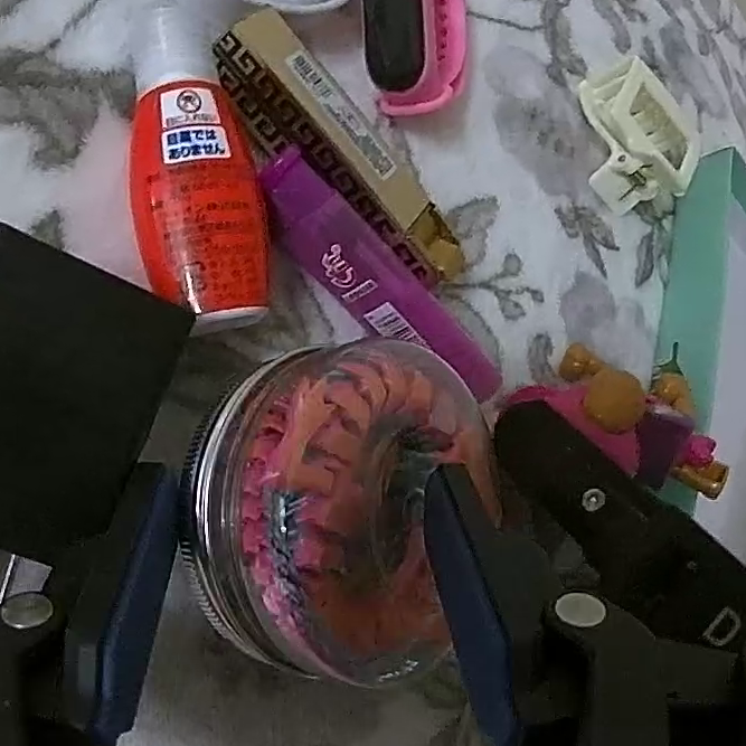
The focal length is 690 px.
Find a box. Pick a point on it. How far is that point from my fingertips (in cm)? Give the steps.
Where the fingertips would meet: at (293, 485), depth ≈ 13.1 cm
Box: at (287, 100), depth ≈ 15.6 cm
Ahead = object depth − fingertip depth = 15.6 − 13.1 = 2.5 cm
Right of the fingertips ≈ -0.1 cm
Down from the fingertips ≈ -8.3 cm
Total distance = √(ahead² + right² + down²) = √(2.5² + (-0.1)² + (-8.3)²) = 8.7 cm
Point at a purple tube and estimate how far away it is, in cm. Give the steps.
Location: (319, 226)
Edges: (347, 310), (399, 261)
Apparent size = √((399 − 347)² + (310 − 261)²) = 71 px
Actual size ≈ 1.7 cm
Depth = focal length × actual size / apparent size = 690 × 1.7 / 71 = 16.5 cm
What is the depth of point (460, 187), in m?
0.204
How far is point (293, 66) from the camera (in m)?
0.156
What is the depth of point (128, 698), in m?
0.074
